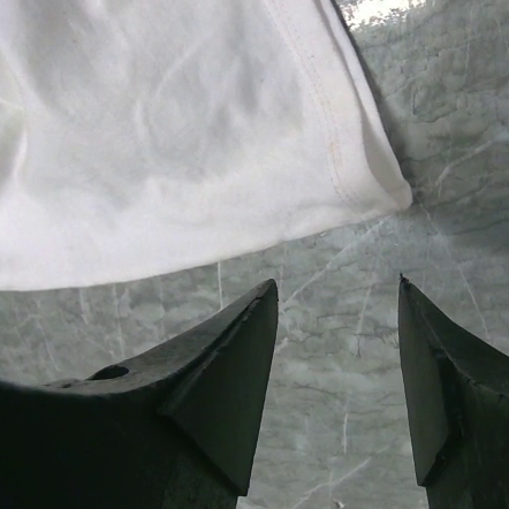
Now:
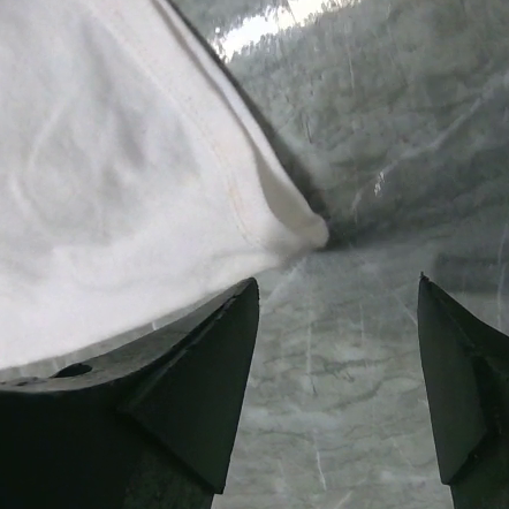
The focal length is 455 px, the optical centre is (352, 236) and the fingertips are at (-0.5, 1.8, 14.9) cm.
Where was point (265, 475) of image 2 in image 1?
[289, 429]
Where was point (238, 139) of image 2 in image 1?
[349, 100]
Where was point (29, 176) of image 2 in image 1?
[153, 104]
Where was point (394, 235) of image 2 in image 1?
[472, 211]
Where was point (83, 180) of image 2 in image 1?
[198, 115]
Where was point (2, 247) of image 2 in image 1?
[106, 167]
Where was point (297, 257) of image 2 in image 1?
[376, 219]
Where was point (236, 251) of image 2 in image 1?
[323, 202]
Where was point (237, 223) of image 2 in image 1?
[332, 175]
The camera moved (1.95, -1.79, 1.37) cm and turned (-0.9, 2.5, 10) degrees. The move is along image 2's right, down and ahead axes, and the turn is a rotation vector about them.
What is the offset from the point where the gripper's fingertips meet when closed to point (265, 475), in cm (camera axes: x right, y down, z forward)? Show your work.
Same point in image 1: (289, 429)
Lens distortion: small
With the camera's turn undone = (289, 429) rotated by (0.9, -2.5, -10) degrees = (303, 431)
Disparity in y = 431 - 475 = -44 px
Pixels from centre = 431 - 236 = 195 px
Depth = (focal length · move down - pixels from centre · move ahead) / disparity = (455 · (-1.79) - 195 · 1.37) / (-44) = (-814.45 - 267.15) / (-44) = -1081.6 / (-44) = 24.6 cm
Right of the camera ≈ -4.8 cm
Down from the camera ≈ 13.1 cm
From the fingertips = (right, down, depth) - fingertips = (-4.8, 13.1, 24.6) - (-0.5, 1.8, 14.9) = (-4.3, 11.3, 9.7) cm
Between the fingers? no
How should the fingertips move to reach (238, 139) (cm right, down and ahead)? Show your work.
Same point in image 1: (349, 100)
Lens distortion: small
With the camera's turn undone = (349, 100) rotated by (0.9, -2.5, -10) degrees = (305, 96)
Disparity in x = 305 - 238 = 67 px
Pixels from centre = 305 - 352 = -47 px
Depth = (focal length · move right - pixels from centre · move ahead) / disparity = (455 · 1.95 - (-47) · 1.37) / 67 = (887.25 - (-64.39)) / 67 = 951.64 / 67 = 14.2 cm
Right of the camera = (x - centre x) · depth / focal length = (238 - 352) · 14.2 / 455 = -3.6 cm
Down from the camera = (y - centre y) · depth / focal length = (139 - 236) · 14.2 / 455 = -3.0 cm
From the fingertips = (right, down, depth) - fingertips = (-3.6, -3.0, 14.2) - (-0.5, 1.8, 14.9) = (-3.1, -4.8, -0.7) cm
Between the fingers? no
